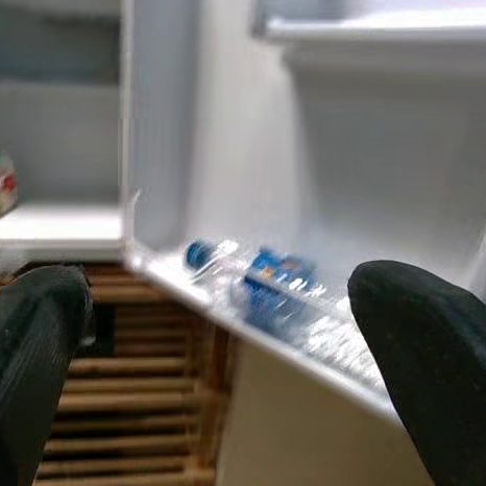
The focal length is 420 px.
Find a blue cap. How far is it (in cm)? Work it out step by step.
Location: (199, 251)
Edge pixels: (192, 267), (204, 242)
Size in pixels = √((204 - 192)² + (267 - 242)²) = 28 px
True size ≈ 2.5 cm
Depth = focal length · true size / size in pixels = 420 · 2.5 / 28 = 37.5 cm
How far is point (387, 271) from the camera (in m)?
0.092
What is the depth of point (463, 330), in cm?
6.6
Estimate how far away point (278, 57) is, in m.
0.316
